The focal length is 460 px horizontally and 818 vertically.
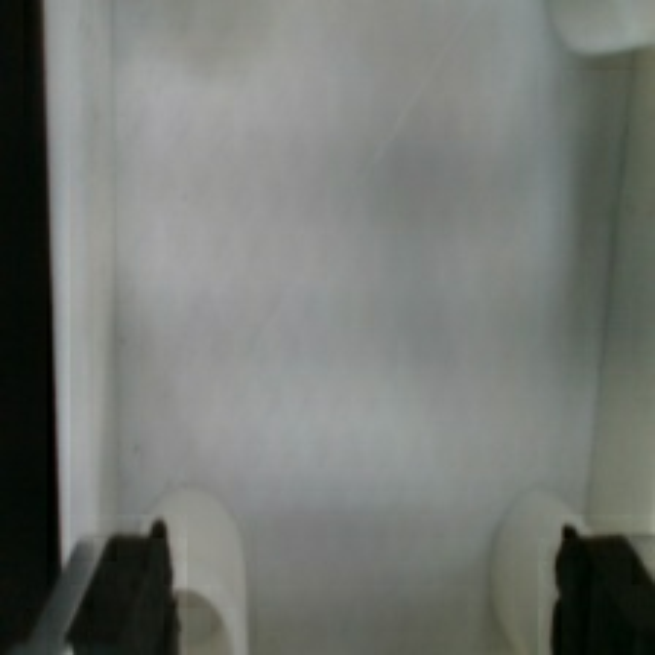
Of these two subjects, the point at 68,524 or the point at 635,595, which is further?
the point at 68,524

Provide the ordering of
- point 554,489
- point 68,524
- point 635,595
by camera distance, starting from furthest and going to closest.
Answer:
1. point 554,489
2. point 68,524
3. point 635,595

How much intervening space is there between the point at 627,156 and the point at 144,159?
145mm

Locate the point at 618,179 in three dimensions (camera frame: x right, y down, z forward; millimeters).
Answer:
(92, -26, 149)

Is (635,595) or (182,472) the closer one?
(635,595)

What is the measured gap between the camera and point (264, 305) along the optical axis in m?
0.133

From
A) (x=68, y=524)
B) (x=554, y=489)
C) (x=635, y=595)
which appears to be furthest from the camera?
(x=554, y=489)

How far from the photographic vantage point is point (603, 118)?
0.145 metres

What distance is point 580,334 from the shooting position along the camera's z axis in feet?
0.503

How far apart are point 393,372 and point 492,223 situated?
0.040m

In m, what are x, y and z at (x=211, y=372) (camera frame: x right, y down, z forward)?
(-0.035, 0.008, 0.133)

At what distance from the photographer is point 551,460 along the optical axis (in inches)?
6.20

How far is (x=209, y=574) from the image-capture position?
0.354 ft

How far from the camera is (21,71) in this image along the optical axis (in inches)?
4.52

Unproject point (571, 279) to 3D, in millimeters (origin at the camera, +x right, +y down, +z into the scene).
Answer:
(78, -8, 150)

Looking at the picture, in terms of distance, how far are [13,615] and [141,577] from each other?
0.089 meters

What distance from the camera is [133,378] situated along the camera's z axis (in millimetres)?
129

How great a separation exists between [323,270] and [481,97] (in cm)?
5.5

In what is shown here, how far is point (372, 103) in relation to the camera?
5.17 inches

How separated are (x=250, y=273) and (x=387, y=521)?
6.3 cm

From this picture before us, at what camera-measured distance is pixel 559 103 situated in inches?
5.58

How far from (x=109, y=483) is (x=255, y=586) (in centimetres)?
4.6

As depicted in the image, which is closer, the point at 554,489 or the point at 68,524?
the point at 68,524
